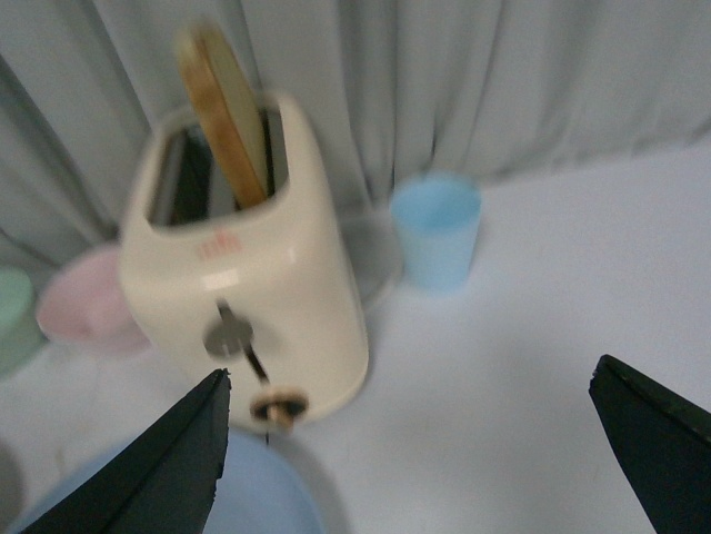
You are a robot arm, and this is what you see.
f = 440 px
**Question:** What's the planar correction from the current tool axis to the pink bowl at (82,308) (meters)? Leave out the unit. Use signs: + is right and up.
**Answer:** [-0.286, -0.185]

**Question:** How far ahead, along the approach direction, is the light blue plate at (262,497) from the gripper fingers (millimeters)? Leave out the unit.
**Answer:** 115

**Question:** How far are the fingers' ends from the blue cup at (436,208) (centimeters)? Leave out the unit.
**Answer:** 35.6

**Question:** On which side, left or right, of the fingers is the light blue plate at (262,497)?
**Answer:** left

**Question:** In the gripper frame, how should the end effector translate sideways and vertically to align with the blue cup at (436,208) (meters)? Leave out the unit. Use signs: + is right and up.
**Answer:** [0.070, -0.095]

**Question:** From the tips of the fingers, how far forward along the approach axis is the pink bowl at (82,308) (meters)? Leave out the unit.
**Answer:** 0.289

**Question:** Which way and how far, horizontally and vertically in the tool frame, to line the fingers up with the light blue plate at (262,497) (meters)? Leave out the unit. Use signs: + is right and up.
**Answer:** [-0.075, -0.226]

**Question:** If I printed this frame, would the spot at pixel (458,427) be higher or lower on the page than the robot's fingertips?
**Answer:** lower

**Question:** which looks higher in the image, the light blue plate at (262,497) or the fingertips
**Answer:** the fingertips

